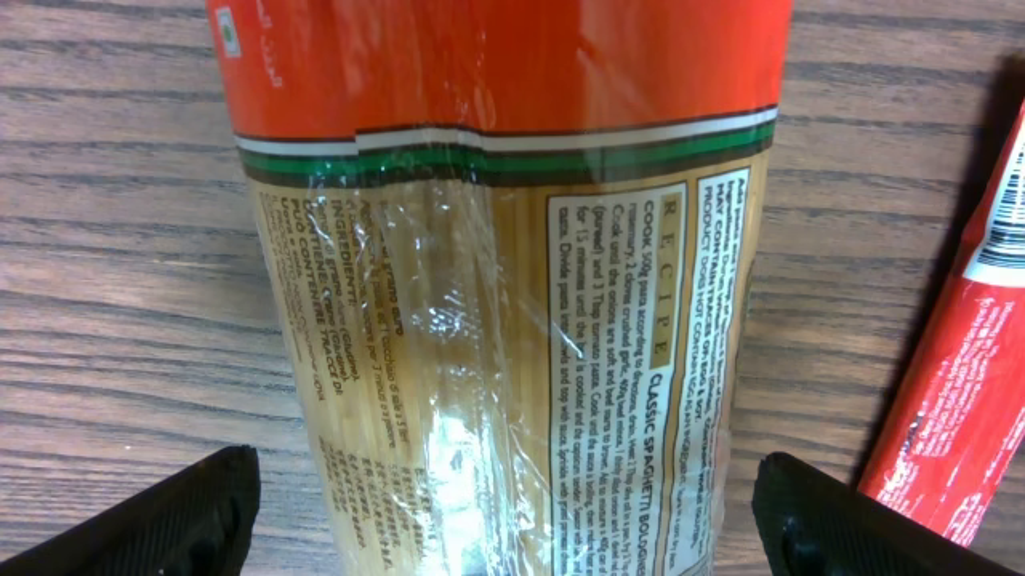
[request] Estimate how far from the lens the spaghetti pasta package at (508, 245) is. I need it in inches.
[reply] 2.6
